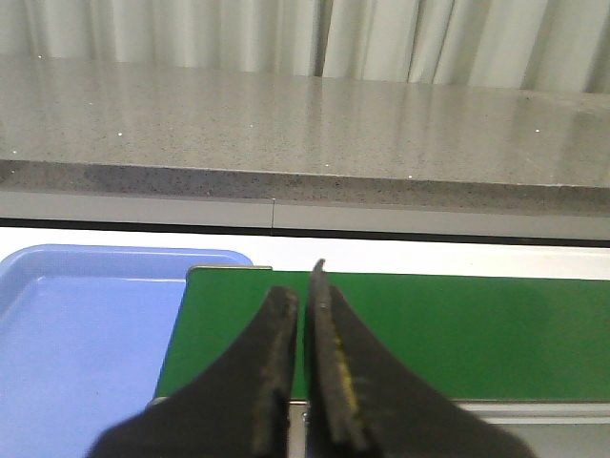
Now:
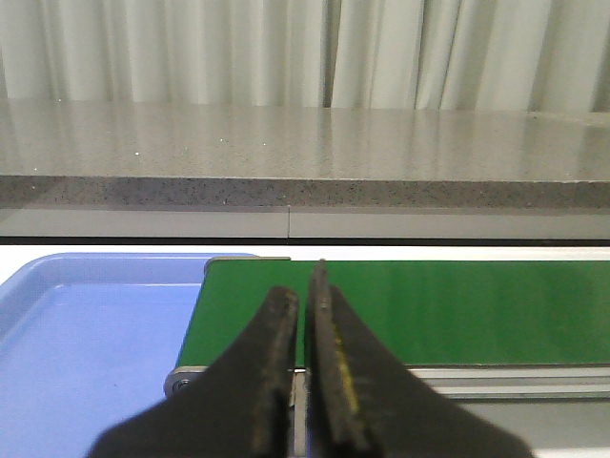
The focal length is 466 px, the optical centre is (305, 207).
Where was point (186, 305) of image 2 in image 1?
[168, 304]
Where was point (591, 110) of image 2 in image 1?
[584, 90]
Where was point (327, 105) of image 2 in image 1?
[318, 73]
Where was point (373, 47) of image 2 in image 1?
[368, 16]
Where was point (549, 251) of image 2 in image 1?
[526, 251]
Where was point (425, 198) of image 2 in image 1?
[409, 196]
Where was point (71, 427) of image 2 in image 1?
[54, 438]
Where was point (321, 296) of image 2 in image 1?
on the gripper
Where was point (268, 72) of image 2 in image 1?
[258, 38]
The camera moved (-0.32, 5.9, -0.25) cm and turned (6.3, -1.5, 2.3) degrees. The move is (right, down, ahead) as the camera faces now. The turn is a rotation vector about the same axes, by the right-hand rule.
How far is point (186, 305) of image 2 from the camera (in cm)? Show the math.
Same point in image 1: (168, 304)
Lens distortion: small
Corrected for the turn = (168, 304) rotated by (-6.3, 1.5, -2.3) degrees = (182, 363)
Shift in y = 363 - 305 = 58 px
Pixels from centre = 363 - 207 = 156 px
Depth = (focal length * move down - pixels from centre * move ahead) / shift = (466 * 5.9 - 156 * (-0.25)) / 58 = (2749.4 - (-39)) / 58 = 2788.4 / 58 = 48.1 cm
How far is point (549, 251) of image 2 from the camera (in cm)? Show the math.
Same point in image 1: (526, 251)
Lens distortion: small
Corrected for the turn = (526, 251) rotated by (-6.3, 1.5, -2.3) degrees = (547, 295)
Shift in y = 295 - 251 = 44 px
Pixels from centre = 295 - 207 = 88 px
Depth = (focal length * move down - pixels from centre * move ahead) / shift = (466 * 5.9 - 88 * (-0.25)) / 44 = (2749.4 - (-22)) / 44 = 2771.4 / 44 = 63.0 cm
